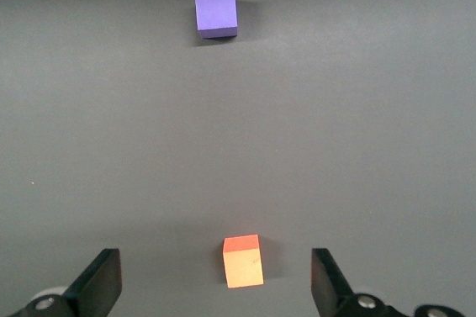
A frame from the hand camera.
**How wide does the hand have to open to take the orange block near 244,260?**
Roughly 63 millimeters

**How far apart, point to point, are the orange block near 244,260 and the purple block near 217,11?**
Roughly 400 millimeters

